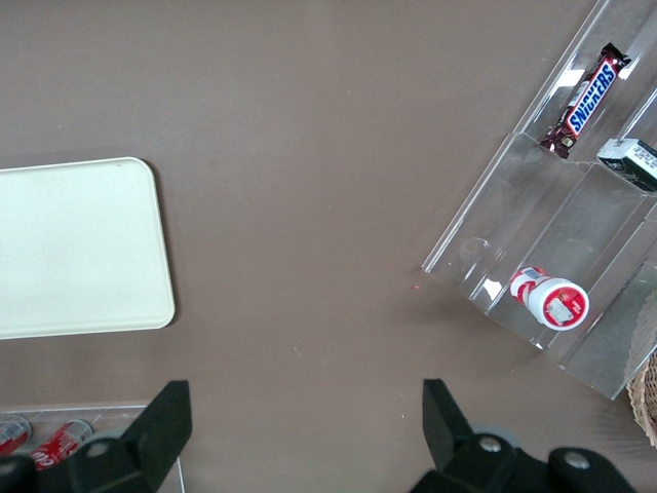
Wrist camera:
> camera to the flat cream tray at (72,248) distance pls
(in cm)
62.2 centimetres
> what is distance of pixel (223,113) to the camera
(in cm)
57.4 centimetres
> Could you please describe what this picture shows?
A robot gripper is above a table holding a flat pale tray and clear plastic containers with a few packaged goods and cans in them.
> Work out how far pixel (310,120) is from the camera's viewpoint. (in cm)
56.9 centimetres
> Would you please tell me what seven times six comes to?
Seven times six is 42.
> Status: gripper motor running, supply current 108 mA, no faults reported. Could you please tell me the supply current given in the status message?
108 mA
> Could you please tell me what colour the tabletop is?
Greyish brown
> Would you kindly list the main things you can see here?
Trays, a chocolate bar, a small box, a small tub, cans, gripper jaws, part of a basket
> What distance separates pixel (334,241) from the camera? (in cm)
59.8 centimetres
